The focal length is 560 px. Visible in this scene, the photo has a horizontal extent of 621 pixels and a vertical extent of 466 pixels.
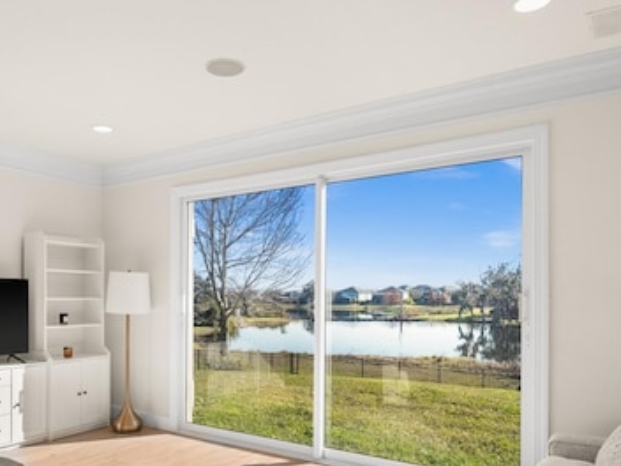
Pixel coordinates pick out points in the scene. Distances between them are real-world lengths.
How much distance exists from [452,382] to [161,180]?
3257 mm

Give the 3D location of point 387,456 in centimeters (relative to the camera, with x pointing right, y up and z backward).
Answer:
(57, -170, -420)

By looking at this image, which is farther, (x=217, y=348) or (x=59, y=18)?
(x=217, y=348)

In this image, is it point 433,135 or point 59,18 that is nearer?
point 59,18

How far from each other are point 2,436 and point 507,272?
416cm

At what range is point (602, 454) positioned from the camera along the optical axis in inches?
105

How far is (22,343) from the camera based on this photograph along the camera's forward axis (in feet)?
15.4

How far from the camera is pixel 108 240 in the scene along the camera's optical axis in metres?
5.80

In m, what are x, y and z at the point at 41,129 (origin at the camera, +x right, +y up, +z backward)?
(-2.25, 0.86, -4.52)

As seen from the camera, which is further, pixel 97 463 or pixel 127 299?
pixel 127 299

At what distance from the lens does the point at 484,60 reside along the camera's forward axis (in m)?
3.52

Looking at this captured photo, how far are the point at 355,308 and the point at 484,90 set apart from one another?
179 cm

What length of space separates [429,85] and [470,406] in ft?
7.23

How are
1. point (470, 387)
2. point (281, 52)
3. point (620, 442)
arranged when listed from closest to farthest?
point (620, 442) < point (281, 52) < point (470, 387)

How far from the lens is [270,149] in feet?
15.8

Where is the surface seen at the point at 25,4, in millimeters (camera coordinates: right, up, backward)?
(-1345, 1072, -2591)

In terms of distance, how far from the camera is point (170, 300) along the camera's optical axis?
5312 millimetres

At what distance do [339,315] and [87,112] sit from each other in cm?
250

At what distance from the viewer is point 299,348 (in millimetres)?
4692

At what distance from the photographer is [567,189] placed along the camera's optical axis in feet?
12.0

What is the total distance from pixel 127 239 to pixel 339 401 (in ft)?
9.06

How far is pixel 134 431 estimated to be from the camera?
506cm

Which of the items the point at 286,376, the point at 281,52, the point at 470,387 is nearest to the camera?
the point at 281,52
